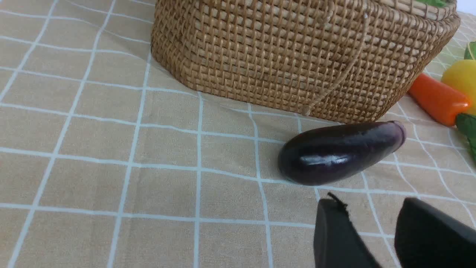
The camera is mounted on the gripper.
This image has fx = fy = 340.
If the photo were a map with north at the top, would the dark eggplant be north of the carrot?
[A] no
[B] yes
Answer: A
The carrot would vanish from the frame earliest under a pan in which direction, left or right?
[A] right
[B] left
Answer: B
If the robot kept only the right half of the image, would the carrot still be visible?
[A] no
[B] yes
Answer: B
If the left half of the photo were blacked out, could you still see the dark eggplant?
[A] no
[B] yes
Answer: B
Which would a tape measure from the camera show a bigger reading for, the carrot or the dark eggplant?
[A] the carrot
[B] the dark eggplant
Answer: A
